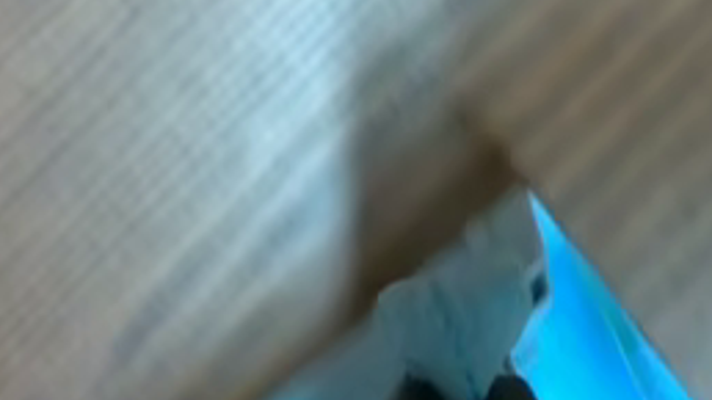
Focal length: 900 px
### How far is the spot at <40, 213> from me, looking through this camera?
The spot at <40, 213> sits about 21.3cm away.

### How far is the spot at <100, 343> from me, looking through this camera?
The spot at <100, 343> sits about 21.7cm away.

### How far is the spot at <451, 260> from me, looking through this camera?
The spot at <451, 260> sits about 20.0cm away.

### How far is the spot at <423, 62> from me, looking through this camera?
The spot at <423, 62> sits about 19.4cm away.

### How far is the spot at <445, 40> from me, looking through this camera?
The spot at <445, 40> sits about 19.2cm away.

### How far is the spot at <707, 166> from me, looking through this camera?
The spot at <707, 166> sits about 19.0cm away.

